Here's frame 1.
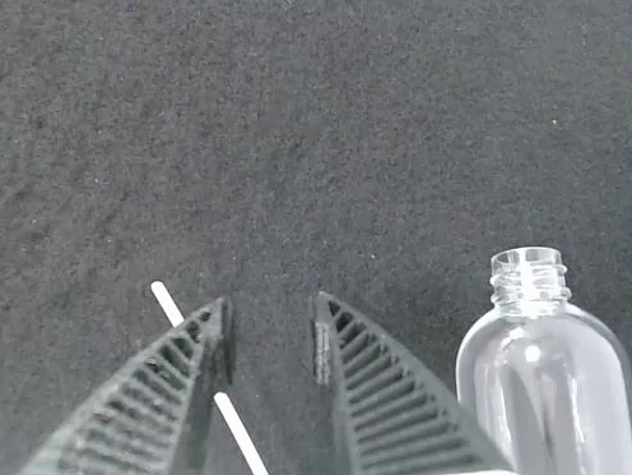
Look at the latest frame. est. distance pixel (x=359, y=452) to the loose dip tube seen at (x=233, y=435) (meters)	0.091
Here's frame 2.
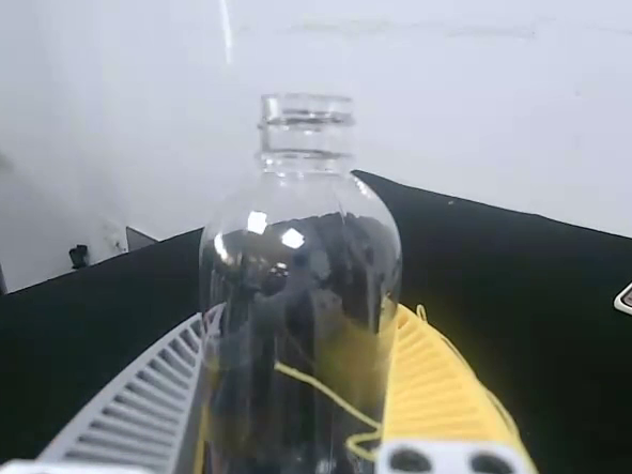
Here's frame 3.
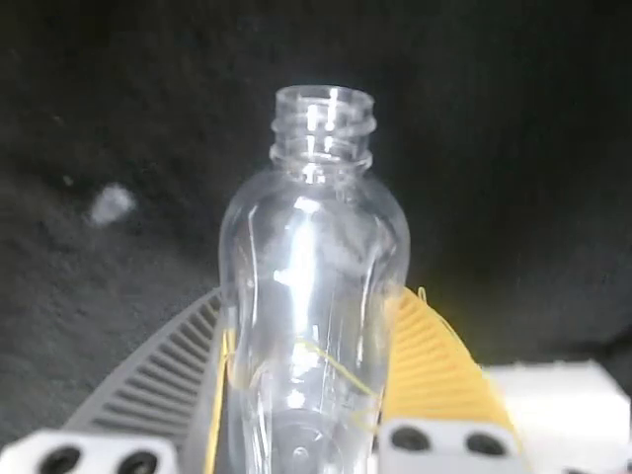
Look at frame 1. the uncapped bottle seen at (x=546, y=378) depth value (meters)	0.129
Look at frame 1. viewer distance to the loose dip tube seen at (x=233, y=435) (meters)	0.162
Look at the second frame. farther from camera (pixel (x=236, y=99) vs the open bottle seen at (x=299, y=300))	pixel (x=236, y=99)
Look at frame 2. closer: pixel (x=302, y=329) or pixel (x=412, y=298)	pixel (x=302, y=329)
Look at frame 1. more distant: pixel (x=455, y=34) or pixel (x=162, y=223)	pixel (x=455, y=34)
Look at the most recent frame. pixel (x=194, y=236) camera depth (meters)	0.128
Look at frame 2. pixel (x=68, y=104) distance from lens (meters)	1.399
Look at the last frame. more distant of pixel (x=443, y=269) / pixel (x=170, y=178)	pixel (x=443, y=269)
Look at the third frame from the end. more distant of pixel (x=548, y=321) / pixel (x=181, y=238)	pixel (x=181, y=238)
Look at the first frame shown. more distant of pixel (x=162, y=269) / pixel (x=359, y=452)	pixel (x=162, y=269)
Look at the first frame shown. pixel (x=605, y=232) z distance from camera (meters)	0.189
